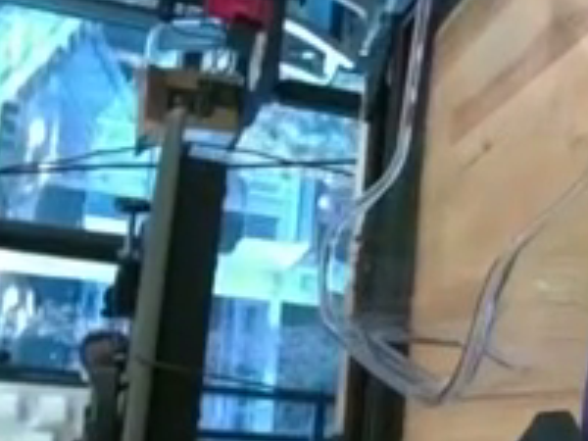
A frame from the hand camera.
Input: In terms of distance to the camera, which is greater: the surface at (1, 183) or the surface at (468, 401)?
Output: the surface at (1, 183)
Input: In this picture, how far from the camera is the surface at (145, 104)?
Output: around 2711 millimetres
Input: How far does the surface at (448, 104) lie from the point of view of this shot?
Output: around 594 millimetres
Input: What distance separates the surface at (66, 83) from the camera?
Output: around 3580 millimetres
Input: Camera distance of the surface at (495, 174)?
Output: around 492 millimetres
